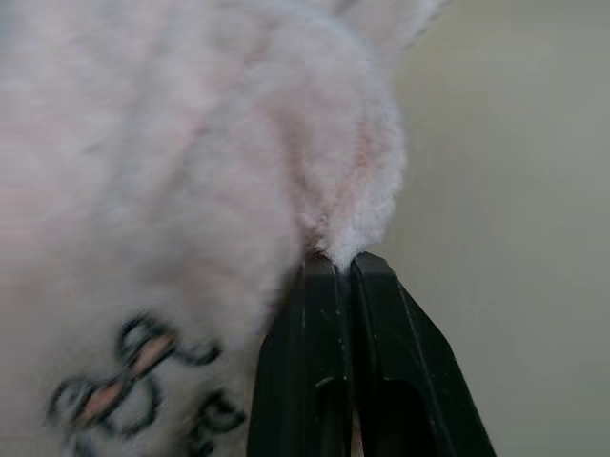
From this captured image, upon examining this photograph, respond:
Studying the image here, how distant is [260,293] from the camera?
82 millimetres

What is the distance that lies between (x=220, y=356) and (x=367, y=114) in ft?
0.224

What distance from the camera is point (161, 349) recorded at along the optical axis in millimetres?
78

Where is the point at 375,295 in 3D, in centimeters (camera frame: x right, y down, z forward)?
(1.4, 1.3, 7.4)

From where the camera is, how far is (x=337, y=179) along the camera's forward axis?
92mm

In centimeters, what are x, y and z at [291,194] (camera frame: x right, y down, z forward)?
(-0.3, -0.8, 9.0)

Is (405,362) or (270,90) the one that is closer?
(405,362)

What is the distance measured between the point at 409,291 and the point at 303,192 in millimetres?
34

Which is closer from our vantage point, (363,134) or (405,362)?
(405,362)

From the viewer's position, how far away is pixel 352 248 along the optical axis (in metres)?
0.088

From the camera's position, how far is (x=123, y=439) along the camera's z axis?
0.073 metres

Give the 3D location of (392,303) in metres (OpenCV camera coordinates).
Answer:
(0.017, 0.014, 0.073)

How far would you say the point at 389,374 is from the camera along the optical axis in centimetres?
6.0

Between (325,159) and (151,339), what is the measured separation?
2.23 inches

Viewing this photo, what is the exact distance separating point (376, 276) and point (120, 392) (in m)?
0.058

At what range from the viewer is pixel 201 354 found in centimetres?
7.7

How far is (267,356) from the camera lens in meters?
0.065

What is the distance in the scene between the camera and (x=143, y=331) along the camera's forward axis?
0.260ft

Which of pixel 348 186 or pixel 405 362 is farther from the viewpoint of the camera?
pixel 348 186

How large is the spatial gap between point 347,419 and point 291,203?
0.157 ft
